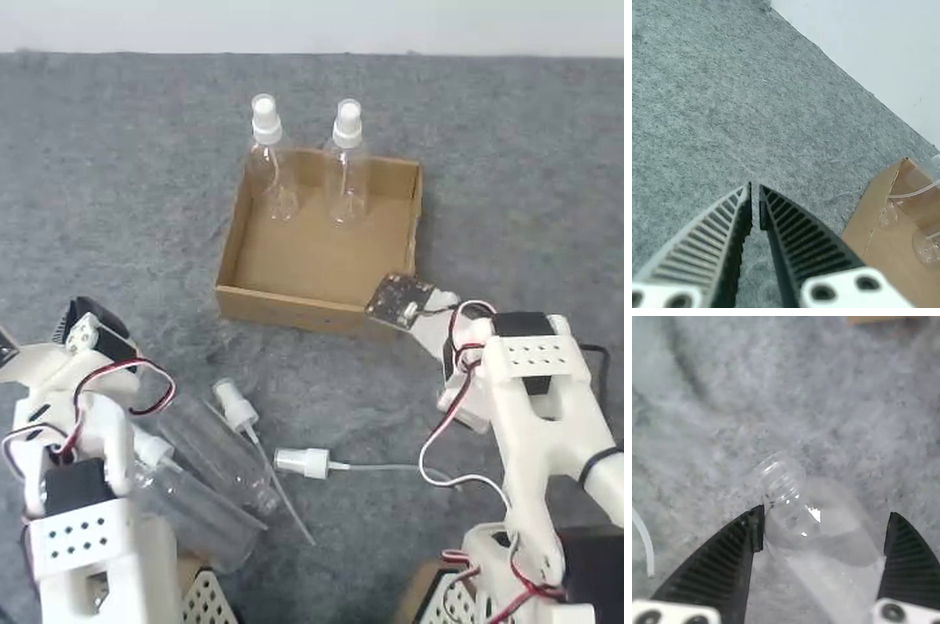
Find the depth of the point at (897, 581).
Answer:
Approximately 8.7cm.
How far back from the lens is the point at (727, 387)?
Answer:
It's 12.0cm away.
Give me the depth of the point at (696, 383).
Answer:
I'd estimate 11.9cm.
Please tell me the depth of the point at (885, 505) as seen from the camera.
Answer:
Its depth is about 14.2cm.
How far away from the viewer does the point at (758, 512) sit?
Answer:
The point at (758, 512) sits about 12.2cm away.
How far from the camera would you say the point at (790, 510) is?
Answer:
I'd say 13.0cm.
